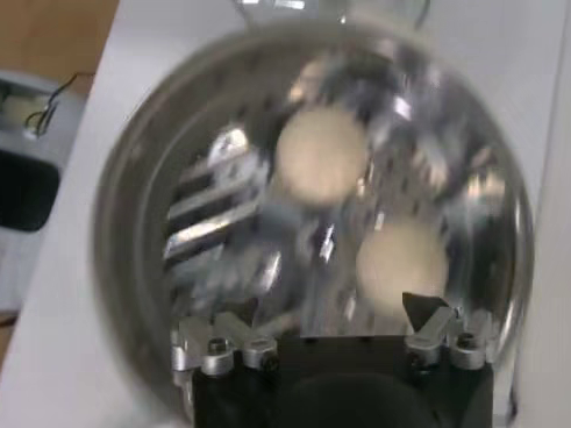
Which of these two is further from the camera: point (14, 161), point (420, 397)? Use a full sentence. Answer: Checking point (14, 161) against point (420, 397), the farther from the camera turns out to be point (14, 161).
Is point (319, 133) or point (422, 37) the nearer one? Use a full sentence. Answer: Between point (319, 133) and point (422, 37), the one closer to the camera is point (319, 133).
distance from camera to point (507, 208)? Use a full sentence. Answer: The distance between the lens and point (507, 208) is 26.6 centimeters.
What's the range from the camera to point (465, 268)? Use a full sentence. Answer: Point (465, 268) lies at roughly 28.9 centimeters from the camera.
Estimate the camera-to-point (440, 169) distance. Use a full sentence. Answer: Point (440, 169) sits 31.3 centimeters from the camera.
